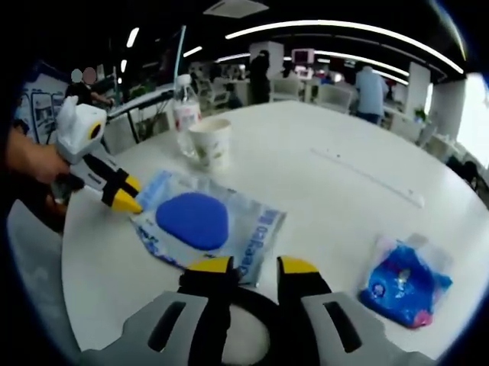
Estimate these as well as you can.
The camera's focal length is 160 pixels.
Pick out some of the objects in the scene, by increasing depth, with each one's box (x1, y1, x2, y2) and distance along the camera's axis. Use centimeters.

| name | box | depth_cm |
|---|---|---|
| blue and white packet | [131, 171, 286, 286] | 17.6 |
| blue oval pad | [155, 193, 228, 251] | 18.4 |
| blue plastic snack bag | [131, 171, 286, 286] | 18.5 |
| white paper cup | [189, 119, 231, 171] | 23.6 |
| clear plastic bottle | [173, 74, 202, 156] | 26.8 |
| white office chair | [316, 85, 352, 114] | 198.0 |
| white office chair | [270, 79, 301, 101] | 229.0 |
| white office chair | [199, 79, 230, 109] | 404.0 |

